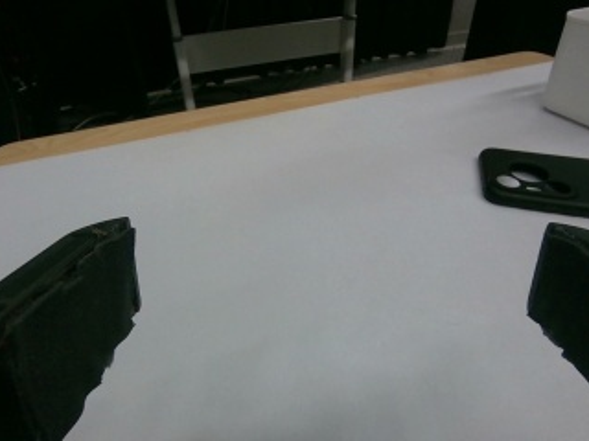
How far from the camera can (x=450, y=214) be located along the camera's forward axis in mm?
297

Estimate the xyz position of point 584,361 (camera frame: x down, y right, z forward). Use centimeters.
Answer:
(2.8, 5.7, 7.8)

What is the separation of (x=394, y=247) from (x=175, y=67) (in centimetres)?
193.6

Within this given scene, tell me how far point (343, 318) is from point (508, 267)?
0.115m

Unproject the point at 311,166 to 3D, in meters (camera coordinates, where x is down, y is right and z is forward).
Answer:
(-0.048, 0.015, 0.353)

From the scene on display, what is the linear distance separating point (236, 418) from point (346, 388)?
54 millimetres

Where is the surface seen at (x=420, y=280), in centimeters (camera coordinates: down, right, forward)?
(3.7, 7.8, 24.6)

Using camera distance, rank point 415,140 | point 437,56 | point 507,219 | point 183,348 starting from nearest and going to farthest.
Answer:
1. point 183,348
2. point 507,219
3. point 415,140
4. point 437,56

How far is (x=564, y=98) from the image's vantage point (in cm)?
40.8

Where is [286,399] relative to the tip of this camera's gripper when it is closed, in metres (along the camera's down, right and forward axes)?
(0.078, -0.014, 0.076)

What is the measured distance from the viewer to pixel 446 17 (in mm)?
2499

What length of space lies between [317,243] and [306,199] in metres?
0.051

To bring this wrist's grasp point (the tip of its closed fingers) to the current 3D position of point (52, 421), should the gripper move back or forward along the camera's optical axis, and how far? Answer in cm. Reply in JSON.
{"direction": "back", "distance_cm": 5.1}

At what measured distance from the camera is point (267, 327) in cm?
22.1

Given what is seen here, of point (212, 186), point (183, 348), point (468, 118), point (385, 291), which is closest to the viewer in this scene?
point (183, 348)

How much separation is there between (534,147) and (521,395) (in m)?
0.264

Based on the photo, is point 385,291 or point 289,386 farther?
point 385,291

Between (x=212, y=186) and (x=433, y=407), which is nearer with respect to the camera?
(x=433, y=407)

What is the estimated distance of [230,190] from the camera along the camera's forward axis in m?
0.326

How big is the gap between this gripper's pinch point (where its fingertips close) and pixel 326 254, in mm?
154

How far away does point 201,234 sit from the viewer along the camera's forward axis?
0.284 metres

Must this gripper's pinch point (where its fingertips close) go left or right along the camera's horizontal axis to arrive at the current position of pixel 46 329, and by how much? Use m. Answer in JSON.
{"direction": "left", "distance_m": 0.048}

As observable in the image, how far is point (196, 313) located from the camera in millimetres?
230

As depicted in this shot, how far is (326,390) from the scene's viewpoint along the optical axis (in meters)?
0.192

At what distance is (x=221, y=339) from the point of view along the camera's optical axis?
216 millimetres

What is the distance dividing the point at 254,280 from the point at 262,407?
0.081m

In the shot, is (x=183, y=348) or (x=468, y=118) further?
(x=468, y=118)
